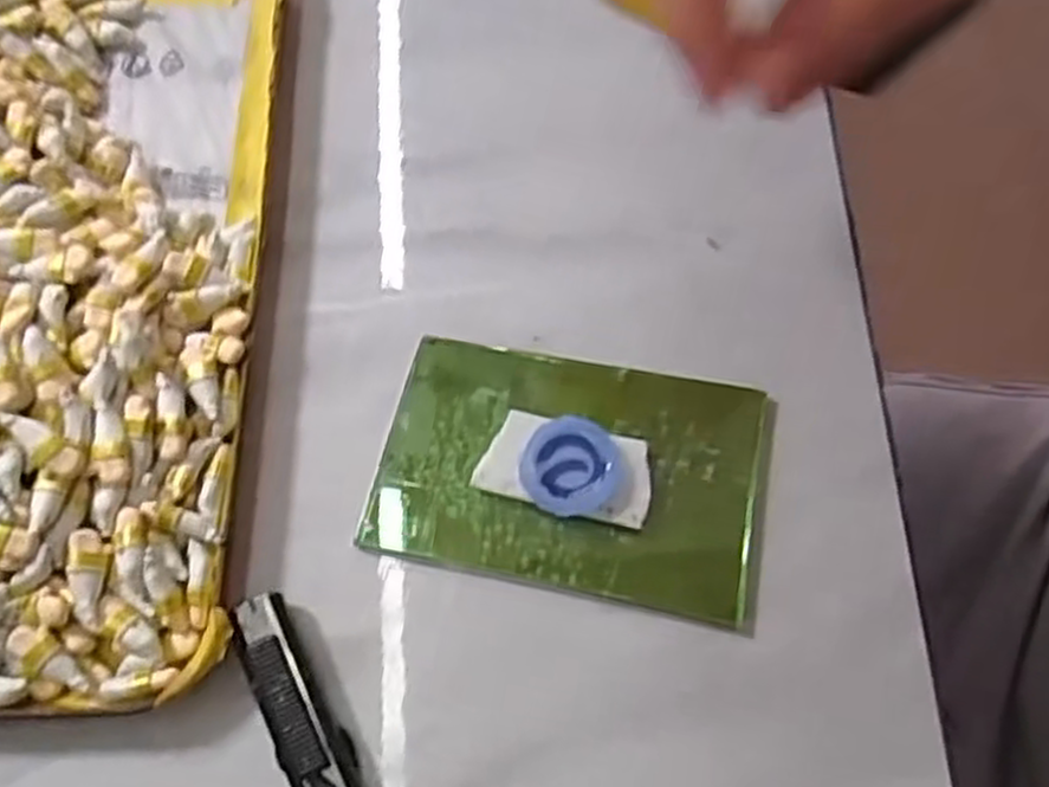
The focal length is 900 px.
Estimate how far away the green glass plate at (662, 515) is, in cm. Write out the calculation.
Edges: (387, 432), (762, 515)
Real span ≈ 10.6 cm
Span in pixels = √((762 − 387)² + (515 − 432)²) = 384 px
Depth = focal length × real span / span in pixels = 900 × 10.6 / 384 = 24.8 cm
